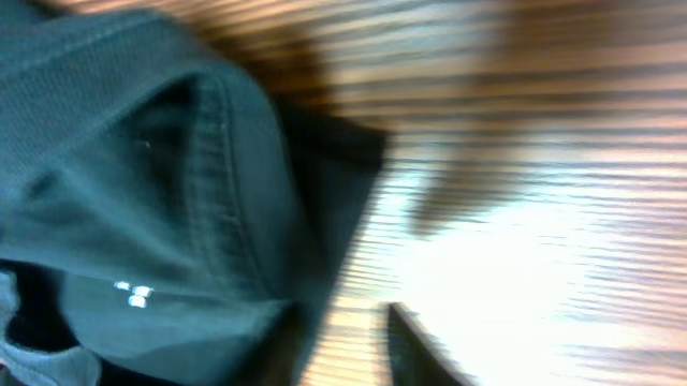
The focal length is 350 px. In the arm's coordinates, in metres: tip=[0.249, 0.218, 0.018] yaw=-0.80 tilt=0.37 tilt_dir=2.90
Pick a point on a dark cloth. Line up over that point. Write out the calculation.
Dark cloth: at (158, 127)
Spot straight below the gripper: (366, 250)
Gap right in the picture ≈ -0.057 m
Gap up in the picture ≈ 0.043 m
Picture right, in the arm's axes = (cos(yaw), sin(yaw)) = (cos(-0.80), sin(-0.80)) = (0.697, -0.717)
Picture up, in the arm's axes = (-sin(yaw), cos(yaw)) = (0.717, 0.697)
Move = gap right · picture right + gap up · picture up = -0.057 · (0.697, -0.717) + 0.043 · (0.717, 0.697) = (-0.009, 0.071) m
New position = tip + move = (0.249, 0.218) + (-0.009, 0.071) = (0.240, 0.289) m
Distance to move = √((-0.009)² + 0.071²) = 0.072 m
Already lined up (within 0.02 m)? 0.072 ≥ 0.02, so no
